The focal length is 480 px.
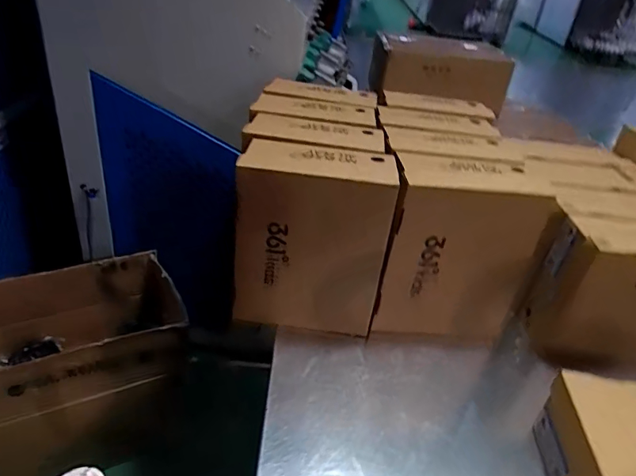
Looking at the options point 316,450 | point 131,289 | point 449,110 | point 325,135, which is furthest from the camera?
point 131,289

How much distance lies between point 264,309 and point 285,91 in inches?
18.78

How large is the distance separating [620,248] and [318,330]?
1.696ft

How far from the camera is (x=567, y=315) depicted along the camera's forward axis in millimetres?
818

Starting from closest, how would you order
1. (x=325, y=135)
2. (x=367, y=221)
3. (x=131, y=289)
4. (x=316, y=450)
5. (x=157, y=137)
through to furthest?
(x=316, y=450)
(x=367, y=221)
(x=325, y=135)
(x=157, y=137)
(x=131, y=289)

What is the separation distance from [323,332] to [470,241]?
30.2 centimetres

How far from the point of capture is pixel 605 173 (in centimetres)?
107.6

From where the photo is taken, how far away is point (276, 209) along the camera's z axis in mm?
744

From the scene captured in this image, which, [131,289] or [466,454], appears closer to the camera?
[466,454]

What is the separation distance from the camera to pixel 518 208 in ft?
2.520

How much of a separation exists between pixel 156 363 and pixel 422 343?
684 millimetres

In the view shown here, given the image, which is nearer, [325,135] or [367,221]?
[367,221]

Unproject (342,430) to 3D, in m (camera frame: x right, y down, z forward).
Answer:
(0.036, 0.287, 0.719)

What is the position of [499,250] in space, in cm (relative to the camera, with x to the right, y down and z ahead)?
(30.3, 2.0, 80.9)

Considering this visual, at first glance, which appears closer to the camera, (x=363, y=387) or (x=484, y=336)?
(x=363, y=387)

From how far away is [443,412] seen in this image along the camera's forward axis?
0.780 m

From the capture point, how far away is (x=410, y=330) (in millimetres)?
892

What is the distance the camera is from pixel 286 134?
0.847 meters

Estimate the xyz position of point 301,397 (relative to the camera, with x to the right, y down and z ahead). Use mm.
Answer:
(-26, 252, 762)

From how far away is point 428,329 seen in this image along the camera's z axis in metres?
0.887

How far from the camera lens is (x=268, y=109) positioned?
37.34 inches

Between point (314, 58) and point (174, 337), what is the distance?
1.072 meters

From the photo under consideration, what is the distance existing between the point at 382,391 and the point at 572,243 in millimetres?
417
